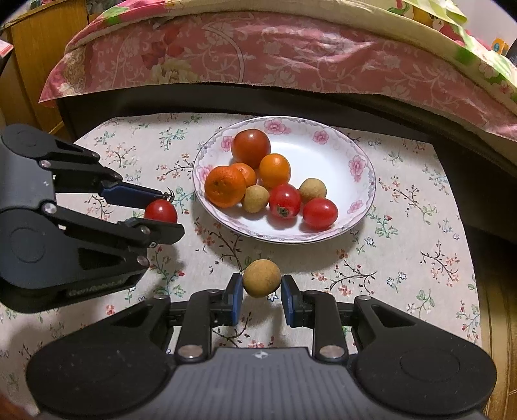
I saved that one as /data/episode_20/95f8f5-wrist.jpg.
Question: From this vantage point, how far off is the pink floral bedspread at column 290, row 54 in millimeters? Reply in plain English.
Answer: The range from the camera to the pink floral bedspread at column 290, row 54 is 249 mm.

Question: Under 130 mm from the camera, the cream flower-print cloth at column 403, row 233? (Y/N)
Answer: N

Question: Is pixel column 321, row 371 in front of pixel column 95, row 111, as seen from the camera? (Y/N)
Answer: Y

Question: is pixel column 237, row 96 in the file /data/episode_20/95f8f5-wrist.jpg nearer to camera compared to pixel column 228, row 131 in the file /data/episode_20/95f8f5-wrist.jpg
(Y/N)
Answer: N

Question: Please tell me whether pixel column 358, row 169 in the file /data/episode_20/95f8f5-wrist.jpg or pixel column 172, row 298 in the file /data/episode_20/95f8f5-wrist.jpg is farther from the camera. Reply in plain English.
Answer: Depth comparison of pixel column 358, row 169 in the file /data/episode_20/95f8f5-wrist.jpg and pixel column 172, row 298 in the file /data/episode_20/95f8f5-wrist.jpg: the farther is pixel column 358, row 169 in the file /data/episode_20/95f8f5-wrist.jpg.

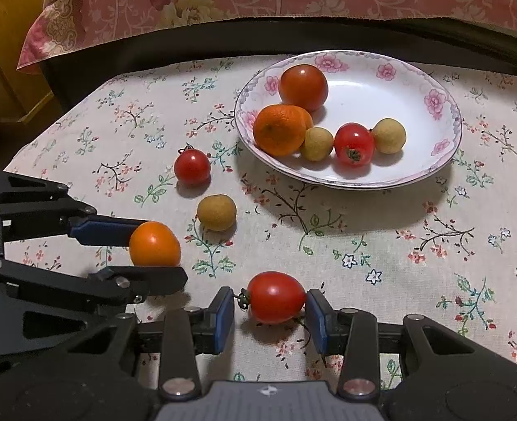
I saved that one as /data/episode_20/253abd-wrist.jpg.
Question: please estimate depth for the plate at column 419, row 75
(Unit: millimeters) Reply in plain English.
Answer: The plate at column 419, row 75 has a depth from the camera of 229 mm.

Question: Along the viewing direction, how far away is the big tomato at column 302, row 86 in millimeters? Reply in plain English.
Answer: From the lens, the big tomato at column 302, row 86 is about 228 mm away.

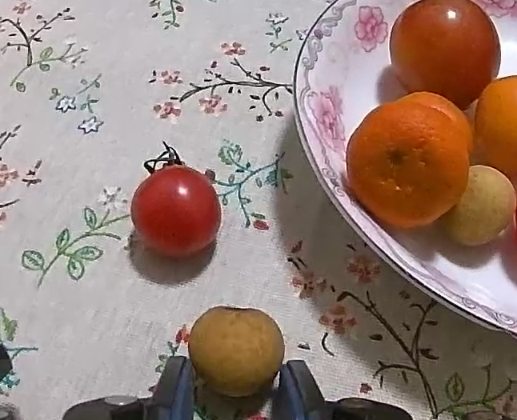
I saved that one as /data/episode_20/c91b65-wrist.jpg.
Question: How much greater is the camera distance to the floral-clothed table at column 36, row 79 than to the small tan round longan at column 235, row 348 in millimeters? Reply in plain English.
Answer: Taking the small tan round longan at column 235, row 348 as the reference, the floral-clothed table at column 36, row 79 is farther away by 104 mm.

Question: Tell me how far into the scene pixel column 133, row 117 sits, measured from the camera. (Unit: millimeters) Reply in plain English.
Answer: The depth of pixel column 133, row 117 is 229 mm.

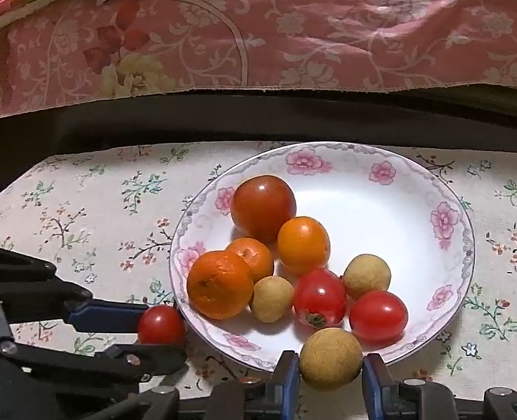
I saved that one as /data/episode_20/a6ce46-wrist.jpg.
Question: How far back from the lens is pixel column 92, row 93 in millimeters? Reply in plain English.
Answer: The camera is separated from pixel column 92, row 93 by 370 mm.

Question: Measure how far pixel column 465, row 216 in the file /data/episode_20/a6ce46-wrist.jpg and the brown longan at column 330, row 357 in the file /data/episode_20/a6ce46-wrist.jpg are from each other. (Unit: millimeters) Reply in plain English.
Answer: The direct distance between pixel column 465, row 216 in the file /data/episode_20/a6ce46-wrist.jpg and the brown longan at column 330, row 357 in the file /data/episode_20/a6ce46-wrist.jpg works out to 134 mm.

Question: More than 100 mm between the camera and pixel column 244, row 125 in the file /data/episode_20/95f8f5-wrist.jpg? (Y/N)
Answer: Y

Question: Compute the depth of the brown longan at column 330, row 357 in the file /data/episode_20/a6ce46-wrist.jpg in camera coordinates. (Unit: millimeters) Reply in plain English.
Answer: From the lens, the brown longan at column 330, row 357 in the file /data/episode_20/a6ce46-wrist.jpg is about 131 mm away.

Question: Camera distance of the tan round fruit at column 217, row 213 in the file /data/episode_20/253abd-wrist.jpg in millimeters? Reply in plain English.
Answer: From where the picture was taken, the tan round fruit at column 217, row 213 in the file /data/episode_20/253abd-wrist.jpg is about 192 mm away.

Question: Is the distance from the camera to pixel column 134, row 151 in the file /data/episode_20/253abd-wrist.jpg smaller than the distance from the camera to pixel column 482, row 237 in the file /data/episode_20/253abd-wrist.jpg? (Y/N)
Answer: N

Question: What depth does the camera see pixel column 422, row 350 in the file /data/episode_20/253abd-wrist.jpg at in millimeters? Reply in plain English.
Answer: Pixel column 422, row 350 in the file /data/episode_20/253abd-wrist.jpg has a depth from the camera of 63 mm.

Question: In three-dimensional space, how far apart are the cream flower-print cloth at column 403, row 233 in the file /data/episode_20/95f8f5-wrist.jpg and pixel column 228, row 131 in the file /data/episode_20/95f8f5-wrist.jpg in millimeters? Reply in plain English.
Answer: distance from the cream flower-print cloth at column 403, row 233 in the file /data/episode_20/95f8f5-wrist.jpg to pixel column 228, row 131 in the file /data/episode_20/95f8f5-wrist.jpg is roughly 218 mm

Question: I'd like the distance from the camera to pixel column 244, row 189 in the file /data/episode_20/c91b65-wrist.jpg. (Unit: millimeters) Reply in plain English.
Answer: The camera is separated from pixel column 244, row 189 in the file /data/episode_20/c91b65-wrist.jpg by 206 mm.

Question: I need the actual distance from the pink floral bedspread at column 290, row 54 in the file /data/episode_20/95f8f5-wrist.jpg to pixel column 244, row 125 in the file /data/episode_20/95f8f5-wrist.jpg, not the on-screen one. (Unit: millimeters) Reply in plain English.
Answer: The pink floral bedspread at column 290, row 54 in the file /data/episode_20/95f8f5-wrist.jpg and pixel column 244, row 125 in the file /data/episode_20/95f8f5-wrist.jpg sit about 115 mm from each other.

